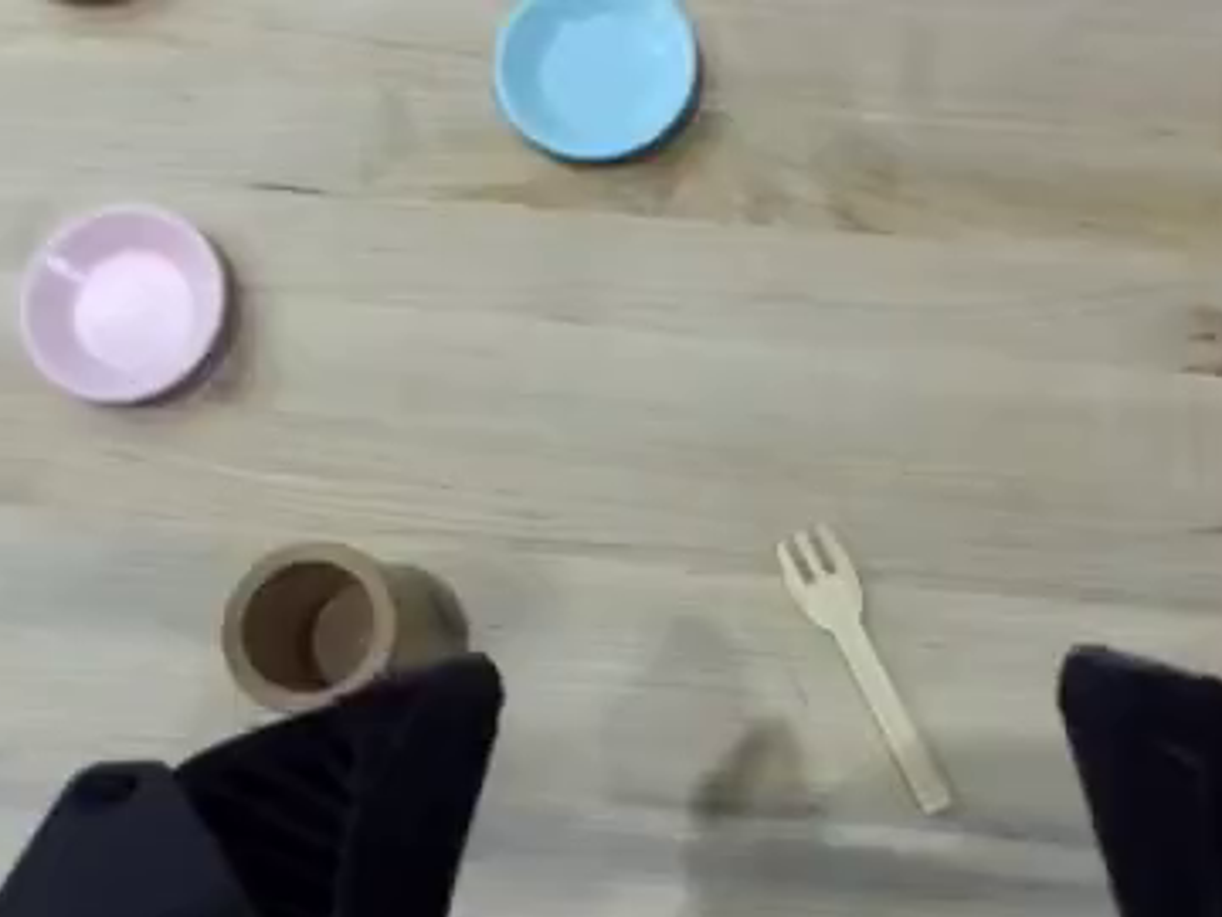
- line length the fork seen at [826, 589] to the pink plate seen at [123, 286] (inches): 12
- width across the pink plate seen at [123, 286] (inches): 3
